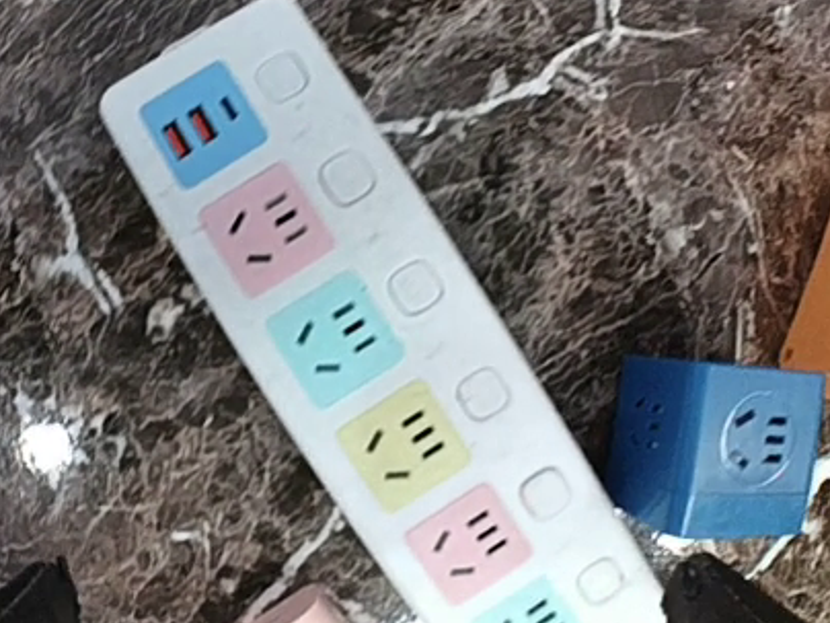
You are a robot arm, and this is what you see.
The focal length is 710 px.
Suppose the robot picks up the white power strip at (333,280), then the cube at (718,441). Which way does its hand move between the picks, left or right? Right
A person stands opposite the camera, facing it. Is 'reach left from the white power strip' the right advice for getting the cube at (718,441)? Yes
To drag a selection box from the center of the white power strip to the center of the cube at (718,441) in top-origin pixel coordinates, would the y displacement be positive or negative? Positive
